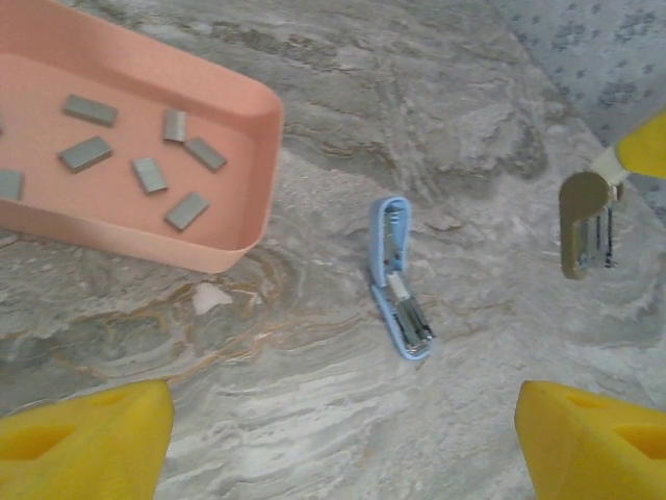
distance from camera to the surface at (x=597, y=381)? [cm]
34.7cm

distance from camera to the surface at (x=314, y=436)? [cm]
22.7cm

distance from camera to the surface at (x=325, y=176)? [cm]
31.8cm

